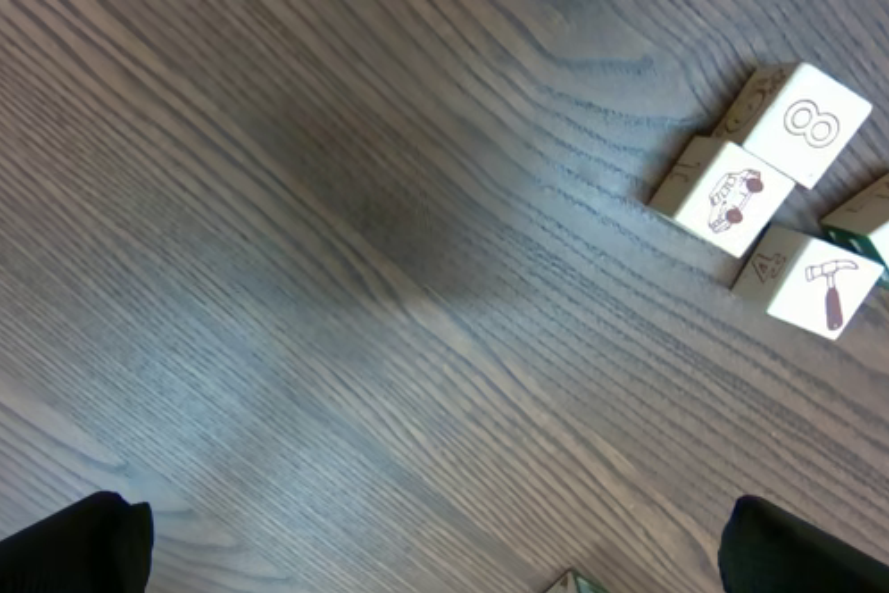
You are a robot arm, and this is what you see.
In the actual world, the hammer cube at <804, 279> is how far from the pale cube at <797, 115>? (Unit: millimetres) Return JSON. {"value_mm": 58}
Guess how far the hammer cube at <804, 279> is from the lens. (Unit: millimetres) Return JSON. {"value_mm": 207}
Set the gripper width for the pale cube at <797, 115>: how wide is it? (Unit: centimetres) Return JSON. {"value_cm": 3.8}
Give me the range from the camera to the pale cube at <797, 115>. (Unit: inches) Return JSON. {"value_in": 7.4}
